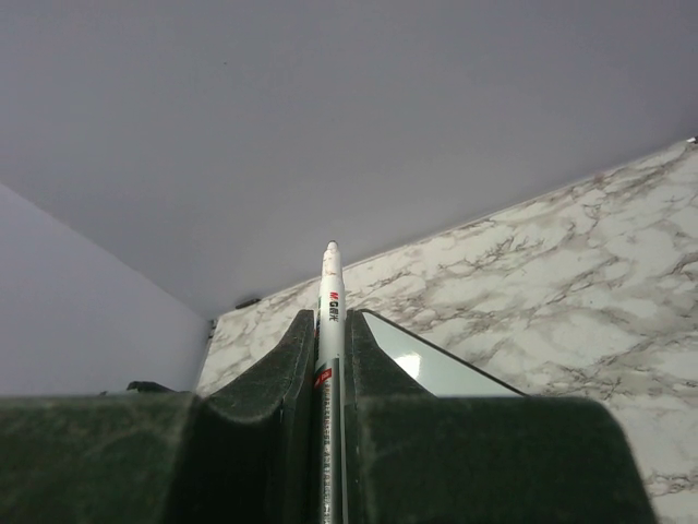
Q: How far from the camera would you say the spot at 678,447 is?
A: Approximately 18.8in.
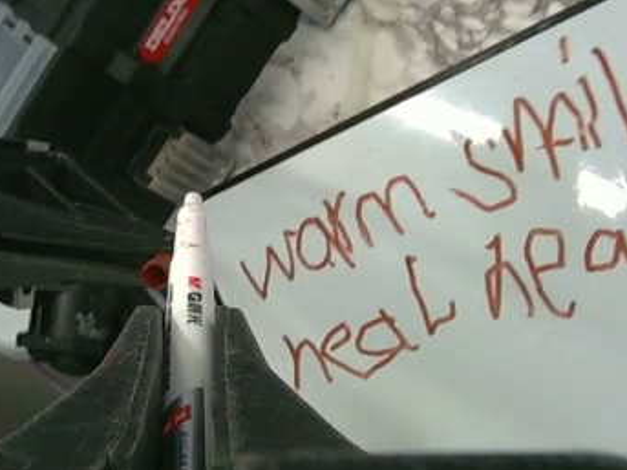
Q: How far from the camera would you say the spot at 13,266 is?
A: Approximately 10.6in.
